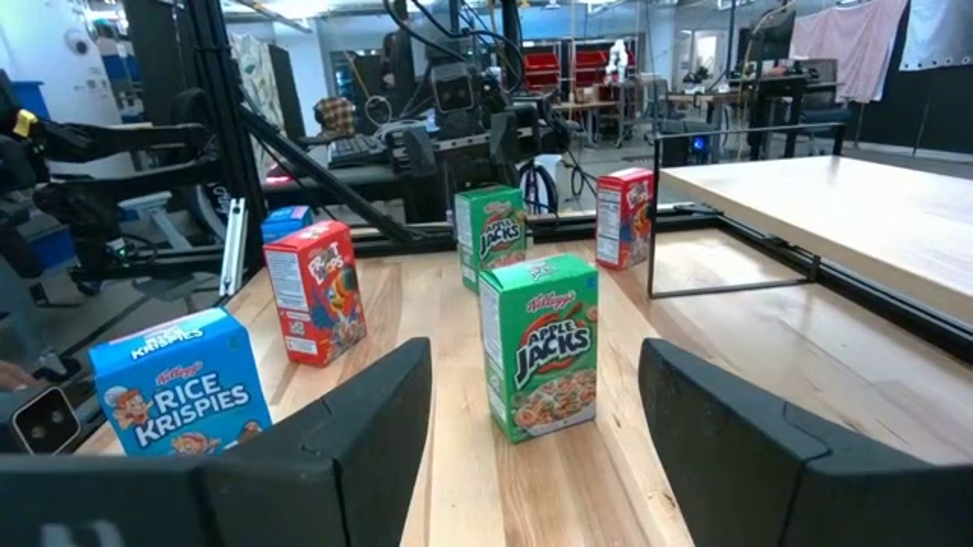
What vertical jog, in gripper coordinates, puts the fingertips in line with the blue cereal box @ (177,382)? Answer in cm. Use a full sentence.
The up/down offset of the blue cereal box @ (177,382) from the tool axis, in the gripper frame, is 9.1cm down.
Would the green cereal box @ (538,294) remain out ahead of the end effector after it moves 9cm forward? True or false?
True.
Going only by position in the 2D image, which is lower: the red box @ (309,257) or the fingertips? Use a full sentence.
In the 2D image, the fingertips appear lower than the red box @ (309,257).
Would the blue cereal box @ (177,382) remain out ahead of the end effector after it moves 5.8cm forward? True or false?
True.
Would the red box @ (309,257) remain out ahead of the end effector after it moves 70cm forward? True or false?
False.
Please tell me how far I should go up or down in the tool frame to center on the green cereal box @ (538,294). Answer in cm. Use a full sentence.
The up/down offset of the green cereal box @ (538,294) from the tool axis, in the gripper's own frame, is 6.5cm down.
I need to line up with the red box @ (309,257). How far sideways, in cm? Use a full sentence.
With respect to the gripper tips, the lateral displacement of the red box @ (309,257) is 17.4cm to the left.
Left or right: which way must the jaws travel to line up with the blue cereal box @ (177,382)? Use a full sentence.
To center on the blue cereal box @ (177,382), the arm must translate left.
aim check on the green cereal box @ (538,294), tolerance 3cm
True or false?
False.
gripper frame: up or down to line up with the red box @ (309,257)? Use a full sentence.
In the gripper's frame, the vertical direction toward the red box @ (309,257) is down.
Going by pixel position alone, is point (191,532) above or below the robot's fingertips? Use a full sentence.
Point (191,532) appears below the robot's fingertips in the photo.
